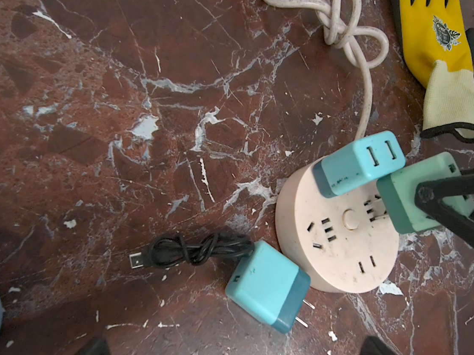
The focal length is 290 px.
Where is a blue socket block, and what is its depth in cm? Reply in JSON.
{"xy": [269, 285], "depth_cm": 18.6}
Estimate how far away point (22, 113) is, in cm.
17.9
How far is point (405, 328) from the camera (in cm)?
25.2
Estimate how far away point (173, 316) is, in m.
0.18
